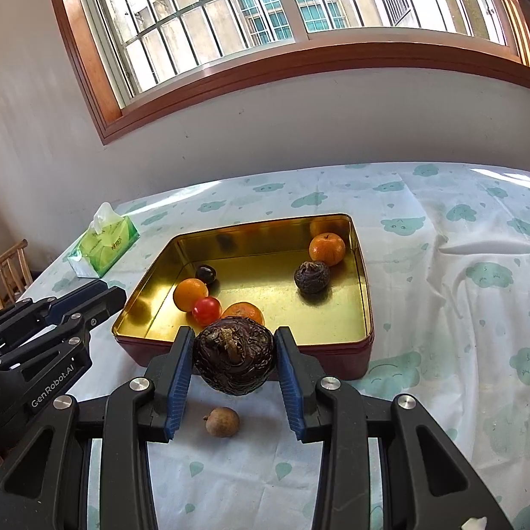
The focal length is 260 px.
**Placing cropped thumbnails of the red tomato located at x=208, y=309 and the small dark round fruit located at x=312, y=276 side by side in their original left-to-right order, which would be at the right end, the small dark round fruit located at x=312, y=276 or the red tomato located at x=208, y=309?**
the small dark round fruit

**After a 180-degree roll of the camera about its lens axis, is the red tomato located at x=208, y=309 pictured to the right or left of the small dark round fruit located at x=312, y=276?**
right

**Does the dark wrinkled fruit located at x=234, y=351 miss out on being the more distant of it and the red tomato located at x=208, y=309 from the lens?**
yes

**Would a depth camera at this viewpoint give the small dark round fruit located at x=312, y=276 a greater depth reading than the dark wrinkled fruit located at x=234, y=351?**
yes

